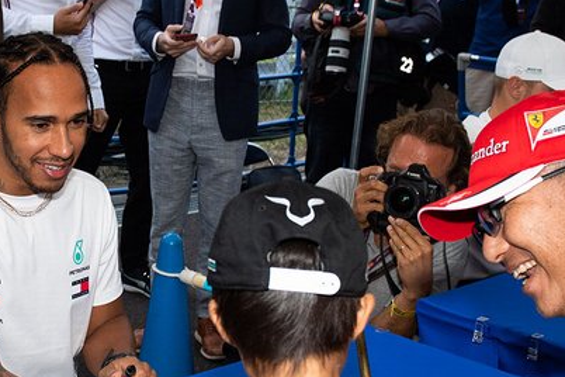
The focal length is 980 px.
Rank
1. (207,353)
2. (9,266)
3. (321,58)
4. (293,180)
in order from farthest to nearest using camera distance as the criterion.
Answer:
(321,58) → (207,353) → (9,266) → (293,180)

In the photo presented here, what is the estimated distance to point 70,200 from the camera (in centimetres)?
260

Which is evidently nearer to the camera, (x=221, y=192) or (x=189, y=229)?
(x=221, y=192)

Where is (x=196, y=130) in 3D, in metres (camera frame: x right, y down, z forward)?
(-0.43, -0.29, 4.91)

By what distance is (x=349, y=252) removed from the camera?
1522mm

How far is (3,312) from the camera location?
2.41 meters

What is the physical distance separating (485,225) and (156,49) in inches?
123

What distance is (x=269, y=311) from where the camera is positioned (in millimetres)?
1484

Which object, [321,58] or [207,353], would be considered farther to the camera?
[321,58]

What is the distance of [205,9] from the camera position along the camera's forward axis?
16.2 feet

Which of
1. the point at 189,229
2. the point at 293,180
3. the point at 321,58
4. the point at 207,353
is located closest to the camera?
the point at 293,180

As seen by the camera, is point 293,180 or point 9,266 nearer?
point 293,180

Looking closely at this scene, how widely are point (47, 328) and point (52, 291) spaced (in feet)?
0.30

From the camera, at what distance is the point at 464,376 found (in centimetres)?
256

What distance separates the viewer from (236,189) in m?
5.02

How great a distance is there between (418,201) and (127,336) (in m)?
0.98

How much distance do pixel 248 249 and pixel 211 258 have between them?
0.07 metres

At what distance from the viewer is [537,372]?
3.01 meters

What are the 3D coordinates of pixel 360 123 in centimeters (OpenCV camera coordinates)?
(38, -32, 474)

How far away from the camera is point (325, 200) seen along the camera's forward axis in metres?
1.58

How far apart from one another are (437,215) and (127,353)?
92 centimetres

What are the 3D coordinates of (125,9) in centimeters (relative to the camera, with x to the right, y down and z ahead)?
(-86, -98, 549)

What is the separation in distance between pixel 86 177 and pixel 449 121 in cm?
130
